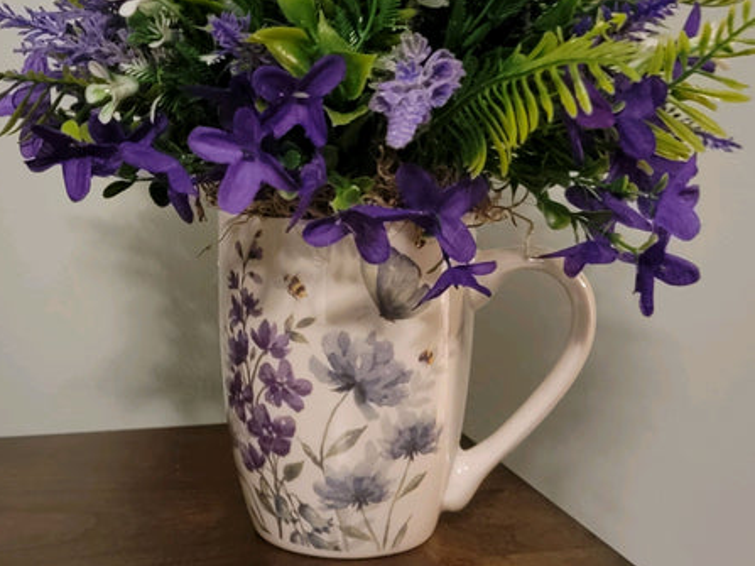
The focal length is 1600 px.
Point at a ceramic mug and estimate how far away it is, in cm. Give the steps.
Position in the image: (363, 386)
Edges: (222, 217), (465, 500)
Size in the image = sqrt((465 - 222)^2 + (500 - 217)^2) = 373 px
True size: about 13.1 cm
Depth = focal length * true size / size in the image = 1600 * 13.1 / 373 = 56.2 cm
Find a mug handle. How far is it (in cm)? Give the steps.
Position in the image: (544, 391)
Edges: (460, 509), (561, 266)
Size in the image = sqrt((561 - 460)^2 + (509 - 266)^2) = 263 px
True size: about 9.8 cm
Depth = focal length * true size / size in the image = 1600 * 9.8 / 263 = 59.6 cm
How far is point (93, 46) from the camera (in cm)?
52.5
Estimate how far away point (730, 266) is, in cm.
69.4
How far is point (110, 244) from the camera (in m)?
0.765
